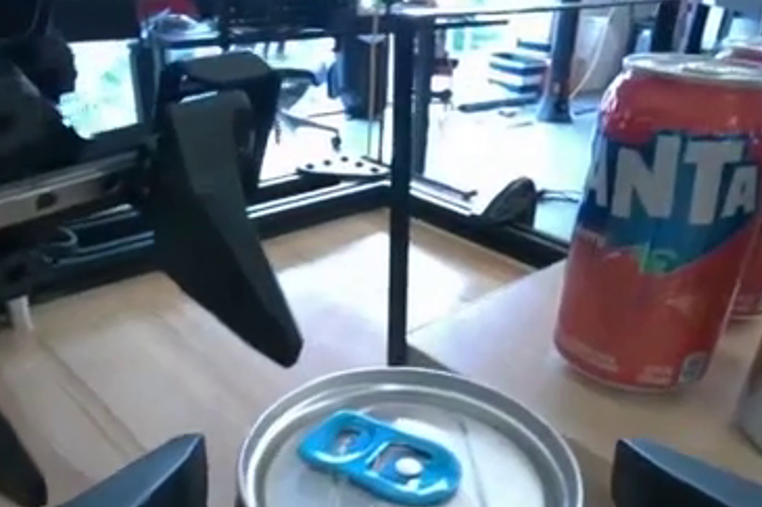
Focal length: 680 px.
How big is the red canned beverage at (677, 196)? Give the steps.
Real size ~ 12.1 cm
Opposite edges: (635, 387), (708, 57)
Size in the image = sqrt((708 - 635)**2 + (387 - 57)**2) = 338 px
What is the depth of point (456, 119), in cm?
428.2
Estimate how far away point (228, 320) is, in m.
0.195
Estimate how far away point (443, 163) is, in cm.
349.8
